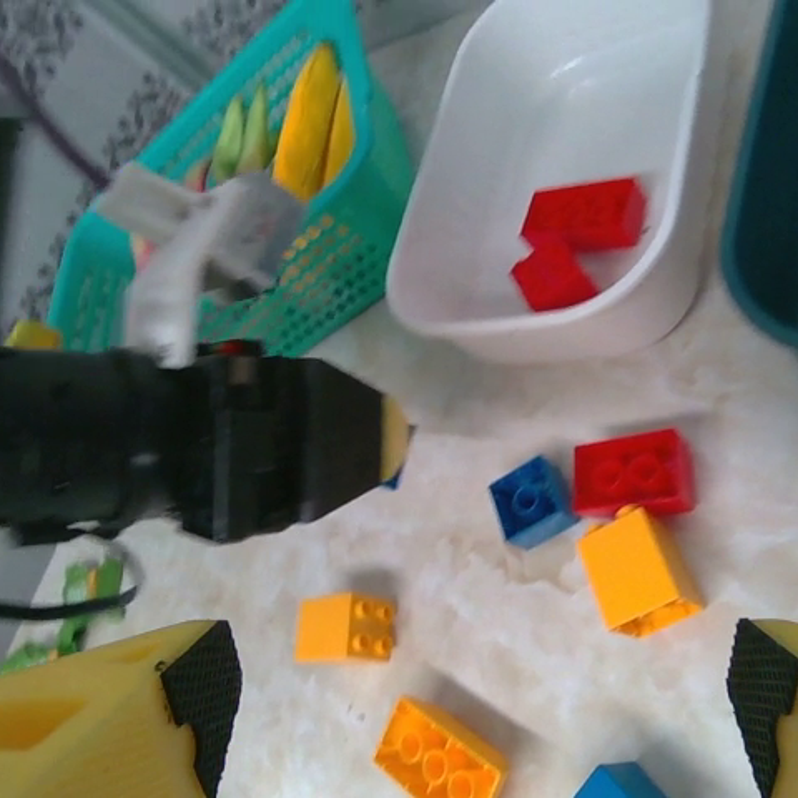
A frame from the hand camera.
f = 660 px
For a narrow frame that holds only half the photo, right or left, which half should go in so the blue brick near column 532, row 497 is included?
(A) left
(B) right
(B)
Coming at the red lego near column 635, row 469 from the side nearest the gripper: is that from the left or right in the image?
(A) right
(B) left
(B)
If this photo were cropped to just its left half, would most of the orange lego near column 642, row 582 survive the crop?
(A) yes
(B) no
(B)
